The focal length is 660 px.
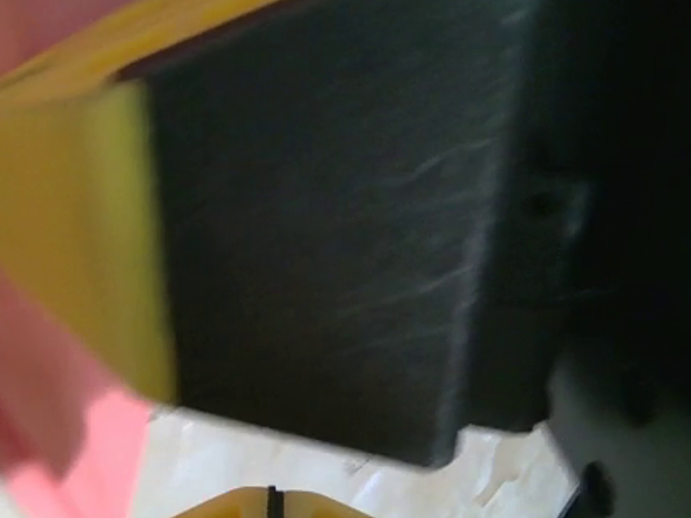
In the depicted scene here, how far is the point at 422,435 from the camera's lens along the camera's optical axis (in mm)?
76

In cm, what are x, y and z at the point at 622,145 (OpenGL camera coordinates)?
(2.9, 1.2, -7.3)

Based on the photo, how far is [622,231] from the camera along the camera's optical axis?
7.5 cm

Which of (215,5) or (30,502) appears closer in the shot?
(215,5)

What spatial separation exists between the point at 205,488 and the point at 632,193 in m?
0.10

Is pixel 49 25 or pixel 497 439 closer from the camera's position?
pixel 49 25

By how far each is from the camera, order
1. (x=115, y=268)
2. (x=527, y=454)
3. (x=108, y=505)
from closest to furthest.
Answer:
(x=115, y=268) < (x=108, y=505) < (x=527, y=454)

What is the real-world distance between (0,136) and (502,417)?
67mm

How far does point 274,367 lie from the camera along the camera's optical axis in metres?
0.07

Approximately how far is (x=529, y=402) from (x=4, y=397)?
76mm

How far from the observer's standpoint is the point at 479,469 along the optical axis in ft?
0.78

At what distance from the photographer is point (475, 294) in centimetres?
6.8

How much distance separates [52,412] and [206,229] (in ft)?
0.20

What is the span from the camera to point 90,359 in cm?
10.5

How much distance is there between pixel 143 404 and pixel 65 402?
0.02 metres

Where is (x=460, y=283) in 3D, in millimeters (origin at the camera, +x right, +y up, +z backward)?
(11, -2, -66)

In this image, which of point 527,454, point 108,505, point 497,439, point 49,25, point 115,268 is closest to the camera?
point 115,268

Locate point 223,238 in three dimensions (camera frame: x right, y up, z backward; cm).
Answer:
(-1.1, 0.2, -6.0)

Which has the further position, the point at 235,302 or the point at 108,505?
the point at 108,505

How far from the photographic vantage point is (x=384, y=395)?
7.2cm

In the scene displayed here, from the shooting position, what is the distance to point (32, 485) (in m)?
0.10

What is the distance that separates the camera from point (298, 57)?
5.3cm
